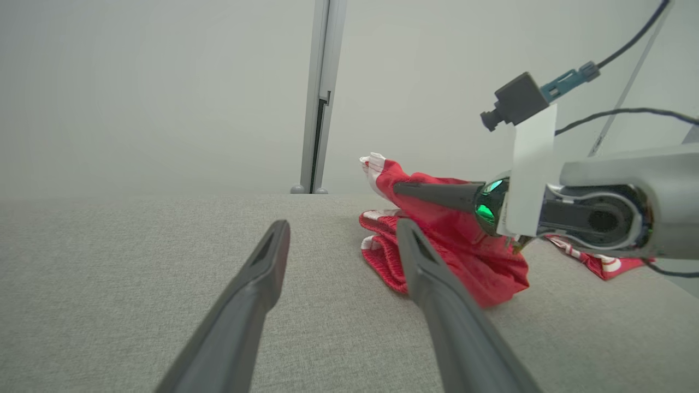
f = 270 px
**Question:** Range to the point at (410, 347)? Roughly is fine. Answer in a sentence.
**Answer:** In camera coordinates, the point at (410, 347) has a depth of 22 centimeters.

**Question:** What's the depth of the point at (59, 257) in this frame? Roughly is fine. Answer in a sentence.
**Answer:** The point at (59, 257) appears at a camera distance of 24 centimeters.

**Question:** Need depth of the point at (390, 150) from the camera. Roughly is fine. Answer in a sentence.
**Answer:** The range from the camera to the point at (390, 150) is 78 centimeters.

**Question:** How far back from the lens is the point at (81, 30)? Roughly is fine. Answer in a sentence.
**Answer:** The depth of the point at (81, 30) is 47 centimeters.

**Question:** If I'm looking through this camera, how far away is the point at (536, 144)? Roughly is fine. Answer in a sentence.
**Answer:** The point at (536, 144) is at a depth of 16 centimeters.

